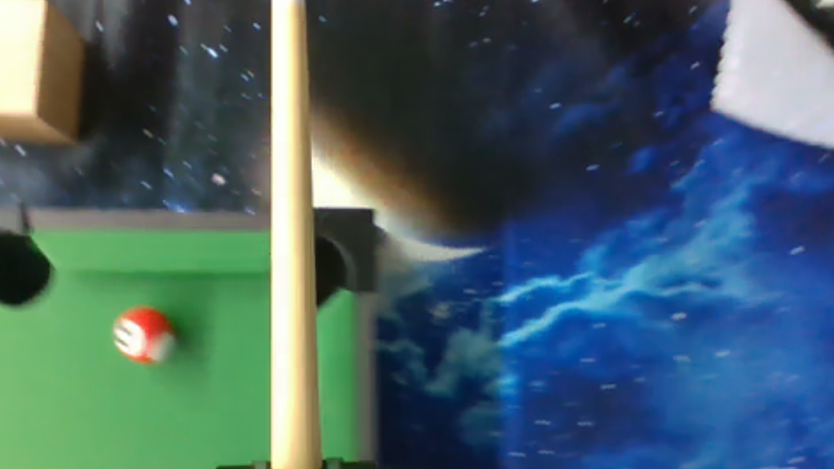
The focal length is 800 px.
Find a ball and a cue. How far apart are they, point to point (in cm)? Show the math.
Ball: at (140, 330), depth ≈ 35.4 cm
Cue: at (294, 402), depth ≈ 16.9 cm
Difference across the image ≈ 7.2 cm
Depth difference = 35.4 - 16.9 = 18.5 cm
Straight-line distance = sqrt(difference across the image^2 + depth difference^2) = sqrt(7.2^2 + 18.5^2) = 19.9 cm
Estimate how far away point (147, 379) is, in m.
0.376
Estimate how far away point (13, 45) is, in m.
0.388
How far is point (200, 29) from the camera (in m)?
0.445
